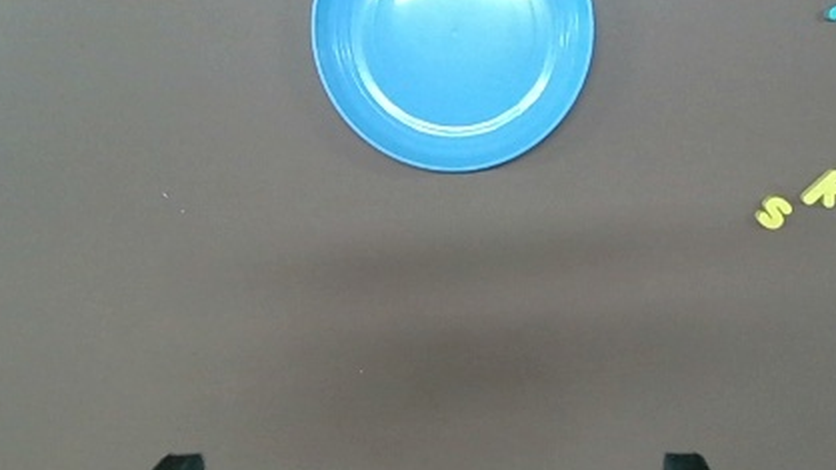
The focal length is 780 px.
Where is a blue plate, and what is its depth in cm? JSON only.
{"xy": [451, 15], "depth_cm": 55.9}
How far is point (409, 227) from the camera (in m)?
0.587
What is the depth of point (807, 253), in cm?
58.4
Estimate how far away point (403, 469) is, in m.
0.615
